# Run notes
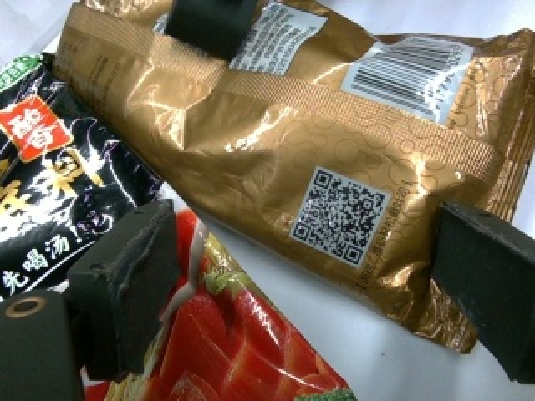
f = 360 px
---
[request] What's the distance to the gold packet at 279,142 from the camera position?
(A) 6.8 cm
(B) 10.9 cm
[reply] (B) 10.9 cm
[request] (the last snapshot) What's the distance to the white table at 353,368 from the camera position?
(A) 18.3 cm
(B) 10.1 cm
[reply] (B) 10.1 cm
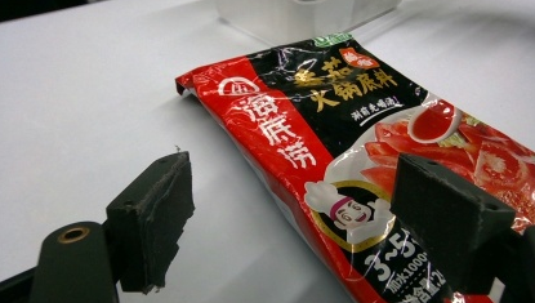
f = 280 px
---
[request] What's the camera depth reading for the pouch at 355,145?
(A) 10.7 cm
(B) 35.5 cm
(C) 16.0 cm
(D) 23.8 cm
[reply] (C) 16.0 cm
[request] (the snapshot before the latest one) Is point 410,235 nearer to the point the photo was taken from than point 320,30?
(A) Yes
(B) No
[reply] (A) Yes
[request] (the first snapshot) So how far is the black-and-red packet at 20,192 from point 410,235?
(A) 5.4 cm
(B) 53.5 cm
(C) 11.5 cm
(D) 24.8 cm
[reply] (C) 11.5 cm
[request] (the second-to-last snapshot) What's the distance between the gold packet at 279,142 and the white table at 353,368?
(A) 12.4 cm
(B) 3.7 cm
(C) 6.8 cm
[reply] (C) 6.8 cm
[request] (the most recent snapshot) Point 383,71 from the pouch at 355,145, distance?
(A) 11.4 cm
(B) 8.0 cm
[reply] (B) 8.0 cm
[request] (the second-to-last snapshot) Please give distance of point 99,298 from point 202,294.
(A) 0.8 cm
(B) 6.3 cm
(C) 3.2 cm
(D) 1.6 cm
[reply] (C) 3.2 cm
